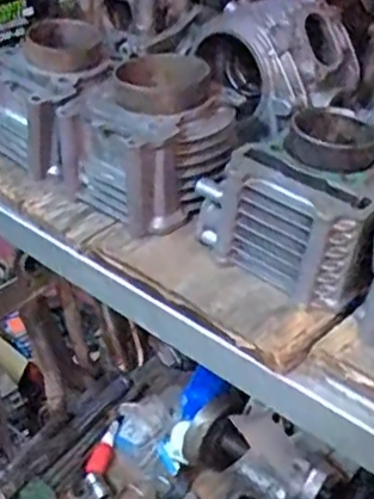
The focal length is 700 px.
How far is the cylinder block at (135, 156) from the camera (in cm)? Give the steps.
Endpoints: (144, 54), (143, 236)
Actual size: about 13.9 cm
Size in pixels = sqrt((144 - 143)^2 + (236 - 54)^2) = 182 px
Depth = focal length * actual size / size in pixels = 700 * 13.9 / 182 = 53.5 cm
